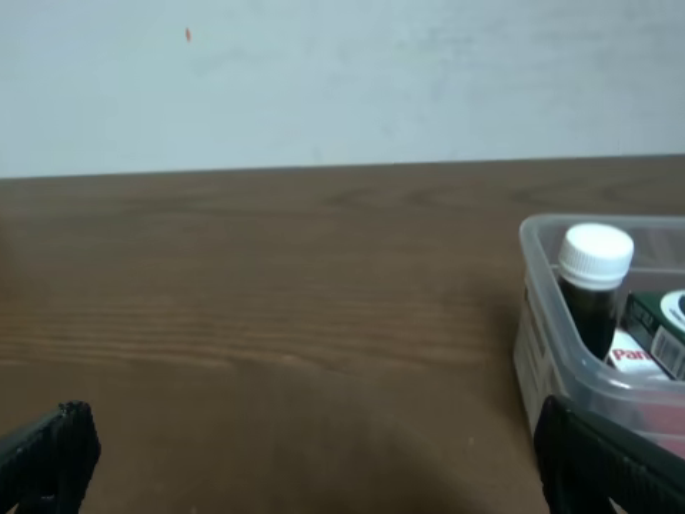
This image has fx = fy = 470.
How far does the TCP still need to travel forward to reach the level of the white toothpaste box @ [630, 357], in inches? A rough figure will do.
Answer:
roughly 5 inches
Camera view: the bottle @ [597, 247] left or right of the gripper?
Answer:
right
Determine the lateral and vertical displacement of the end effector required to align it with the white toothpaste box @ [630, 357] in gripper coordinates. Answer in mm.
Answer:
right by 180 millimetres, down by 89 millimetres
